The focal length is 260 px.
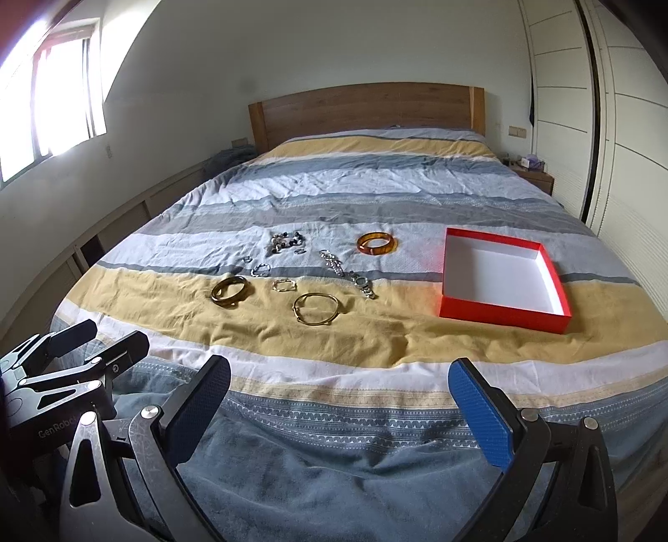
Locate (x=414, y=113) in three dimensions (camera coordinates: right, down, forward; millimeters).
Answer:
(549, -1262, 1537)

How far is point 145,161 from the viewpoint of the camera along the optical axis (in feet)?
4.047

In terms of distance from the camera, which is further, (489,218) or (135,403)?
(489,218)

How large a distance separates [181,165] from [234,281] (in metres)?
1.810

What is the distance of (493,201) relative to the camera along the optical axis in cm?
65.5

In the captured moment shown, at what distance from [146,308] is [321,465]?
0.458m

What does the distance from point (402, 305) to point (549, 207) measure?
68.9cm

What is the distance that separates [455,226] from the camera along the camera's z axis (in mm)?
530

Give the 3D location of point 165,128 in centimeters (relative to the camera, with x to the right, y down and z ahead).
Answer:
(-129.3, -115.5, 131.7)

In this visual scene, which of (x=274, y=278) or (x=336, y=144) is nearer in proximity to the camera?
(x=274, y=278)

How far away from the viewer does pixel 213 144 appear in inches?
74.78

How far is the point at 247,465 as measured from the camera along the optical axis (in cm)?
19.3

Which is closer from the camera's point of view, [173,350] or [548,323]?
[548,323]

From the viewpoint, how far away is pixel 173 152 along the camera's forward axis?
4.807 ft

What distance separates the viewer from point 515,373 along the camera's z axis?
0.794 ft

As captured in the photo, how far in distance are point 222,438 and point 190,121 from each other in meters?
2.284

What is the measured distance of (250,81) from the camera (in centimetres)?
154.9
